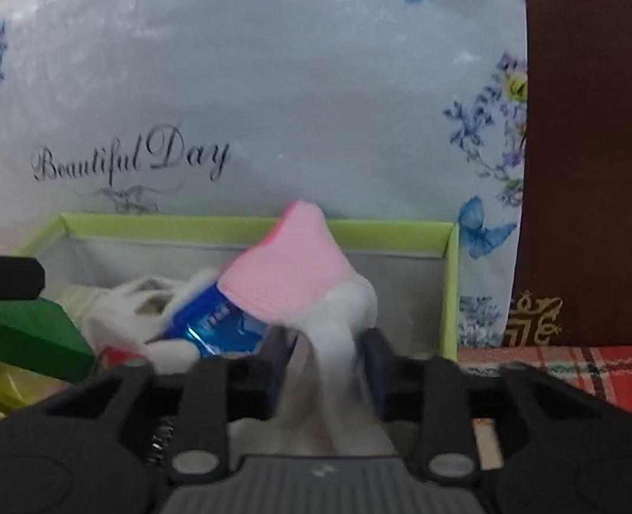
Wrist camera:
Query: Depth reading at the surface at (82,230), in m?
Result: The surface at (82,230) sits about 0.288 meters away.
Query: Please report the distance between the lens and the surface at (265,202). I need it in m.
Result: That's 0.243 meters.
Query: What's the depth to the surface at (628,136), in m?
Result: It's roughly 0.172 meters from the lens.
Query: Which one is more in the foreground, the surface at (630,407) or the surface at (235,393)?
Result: Should be the surface at (235,393).
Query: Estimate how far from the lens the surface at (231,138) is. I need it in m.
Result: Somewhere near 0.226 meters.
